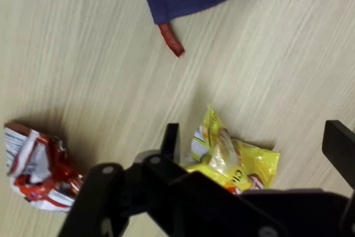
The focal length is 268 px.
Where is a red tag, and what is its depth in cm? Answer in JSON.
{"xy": [171, 40], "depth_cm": 30.2}
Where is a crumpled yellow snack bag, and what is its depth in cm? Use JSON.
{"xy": [237, 165], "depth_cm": 29.6}
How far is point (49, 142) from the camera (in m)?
0.312
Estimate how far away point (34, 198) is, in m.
0.308
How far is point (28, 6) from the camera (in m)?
0.299
